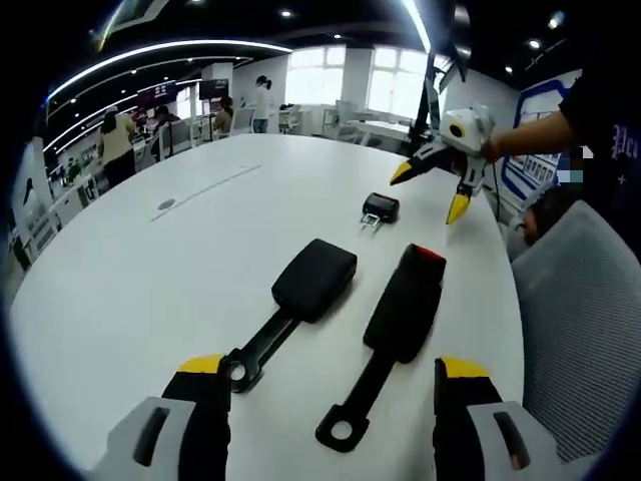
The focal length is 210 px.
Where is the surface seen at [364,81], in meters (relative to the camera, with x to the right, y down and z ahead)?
(0.616, -3.180, 2.848)

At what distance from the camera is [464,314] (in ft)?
0.610

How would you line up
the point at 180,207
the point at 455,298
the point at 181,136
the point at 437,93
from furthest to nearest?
the point at 181,136, the point at 437,93, the point at 180,207, the point at 455,298

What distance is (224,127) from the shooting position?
2234mm

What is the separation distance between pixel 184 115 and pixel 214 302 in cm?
576.1

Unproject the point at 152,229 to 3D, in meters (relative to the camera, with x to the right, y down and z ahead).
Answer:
(-0.294, -0.044, 0.258)

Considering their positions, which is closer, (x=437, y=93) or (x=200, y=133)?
(x=437, y=93)

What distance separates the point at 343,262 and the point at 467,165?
0.266 metres

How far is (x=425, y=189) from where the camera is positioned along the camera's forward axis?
1.412 ft

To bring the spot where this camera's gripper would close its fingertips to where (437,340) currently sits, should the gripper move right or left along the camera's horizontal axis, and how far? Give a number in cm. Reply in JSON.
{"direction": "right", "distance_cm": 9.3}

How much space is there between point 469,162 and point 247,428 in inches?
16.41

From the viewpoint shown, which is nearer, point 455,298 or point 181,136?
point 455,298

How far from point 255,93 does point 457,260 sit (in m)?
3.617

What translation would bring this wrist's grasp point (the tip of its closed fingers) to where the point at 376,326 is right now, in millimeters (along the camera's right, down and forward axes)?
(31, -6, 35)

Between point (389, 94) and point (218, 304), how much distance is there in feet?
13.462

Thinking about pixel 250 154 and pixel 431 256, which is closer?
pixel 431 256

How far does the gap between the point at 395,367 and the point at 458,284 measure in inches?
5.35

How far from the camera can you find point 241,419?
105 mm

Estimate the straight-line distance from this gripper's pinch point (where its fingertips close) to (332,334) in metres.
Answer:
0.051

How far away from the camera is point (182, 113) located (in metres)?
3.304

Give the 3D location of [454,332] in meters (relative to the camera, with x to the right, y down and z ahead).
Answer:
(0.119, 0.073, 0.170)

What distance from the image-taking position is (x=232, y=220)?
281 millimetres

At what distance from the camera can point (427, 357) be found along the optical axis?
5.96 inches

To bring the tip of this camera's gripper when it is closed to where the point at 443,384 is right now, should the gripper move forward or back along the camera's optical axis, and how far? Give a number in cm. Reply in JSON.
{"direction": "back", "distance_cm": 4.1}

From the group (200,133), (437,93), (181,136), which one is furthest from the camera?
(200,133)

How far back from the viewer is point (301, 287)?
0.168 meters

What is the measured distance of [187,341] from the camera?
143 millimetres
